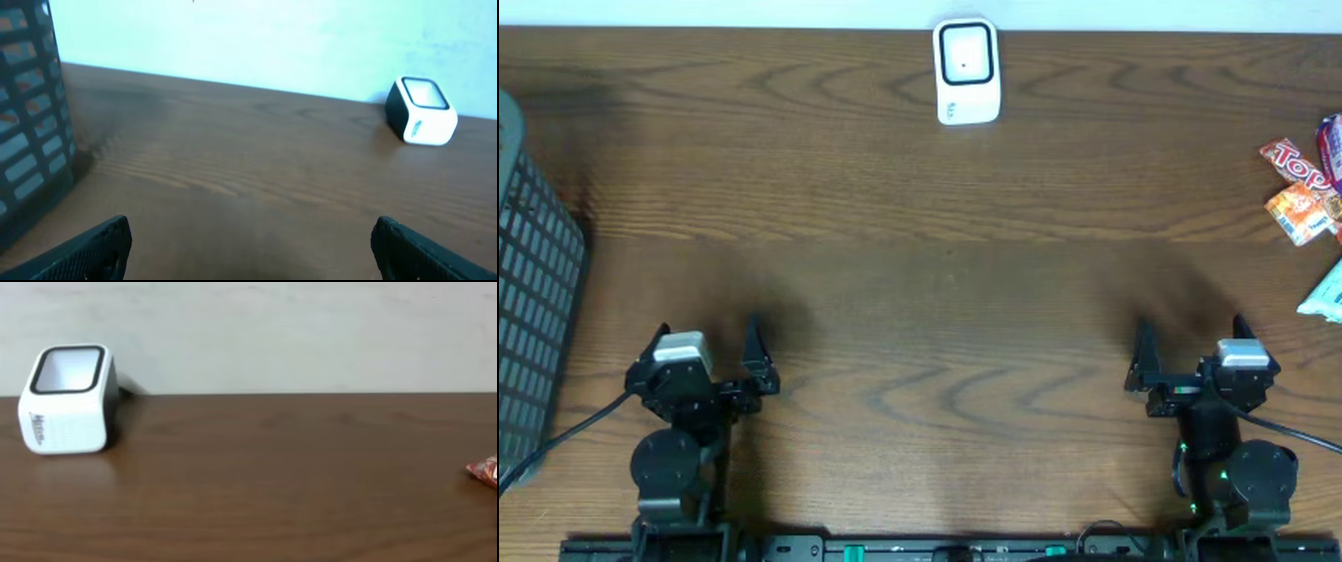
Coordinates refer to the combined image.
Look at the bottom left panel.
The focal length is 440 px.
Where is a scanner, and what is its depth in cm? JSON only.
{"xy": [69, 400], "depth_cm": 44.2}
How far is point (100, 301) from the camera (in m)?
0.544
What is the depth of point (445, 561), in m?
0.338
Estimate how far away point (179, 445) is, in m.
0.497
